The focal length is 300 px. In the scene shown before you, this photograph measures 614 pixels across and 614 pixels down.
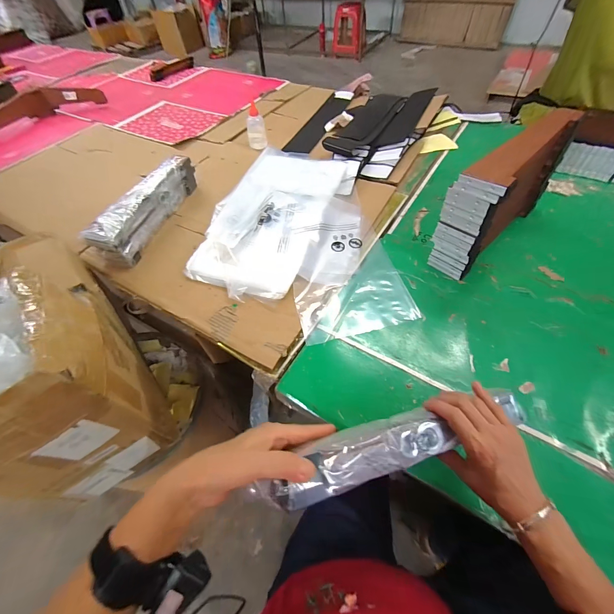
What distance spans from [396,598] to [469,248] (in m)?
0.55

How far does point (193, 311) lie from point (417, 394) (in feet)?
1.56

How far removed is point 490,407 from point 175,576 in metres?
0.39

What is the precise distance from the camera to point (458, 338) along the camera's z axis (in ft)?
1.87

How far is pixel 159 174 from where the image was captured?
30.25 inches

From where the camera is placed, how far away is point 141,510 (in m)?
0.28

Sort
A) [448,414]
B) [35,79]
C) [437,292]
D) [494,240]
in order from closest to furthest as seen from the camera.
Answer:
[448,414], [437,292], [494,240], [35,79]

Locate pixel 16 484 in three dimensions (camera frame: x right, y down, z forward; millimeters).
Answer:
(-427, 261, 439)

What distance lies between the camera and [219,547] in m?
0.90

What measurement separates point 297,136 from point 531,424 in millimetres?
1011

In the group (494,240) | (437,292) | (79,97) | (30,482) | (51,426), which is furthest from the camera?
(79,97)

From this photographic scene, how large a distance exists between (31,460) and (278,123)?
3.662ft

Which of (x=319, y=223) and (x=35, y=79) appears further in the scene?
(x=35, y=79)

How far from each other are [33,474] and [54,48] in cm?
234.4

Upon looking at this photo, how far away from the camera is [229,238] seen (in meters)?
0.70

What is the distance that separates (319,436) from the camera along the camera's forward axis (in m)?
0.36

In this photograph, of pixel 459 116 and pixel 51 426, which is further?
pixel 459 116

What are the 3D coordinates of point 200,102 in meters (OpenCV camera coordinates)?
(-0.429, -0.820, 1.201)

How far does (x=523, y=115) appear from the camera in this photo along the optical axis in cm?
106.5

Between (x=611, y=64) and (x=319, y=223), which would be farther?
(x=611, y=64)

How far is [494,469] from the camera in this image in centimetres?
33.5

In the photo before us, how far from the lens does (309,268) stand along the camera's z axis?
69.1 centimetres

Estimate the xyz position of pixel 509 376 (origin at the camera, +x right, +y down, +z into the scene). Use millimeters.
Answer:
(352, 121, 519)
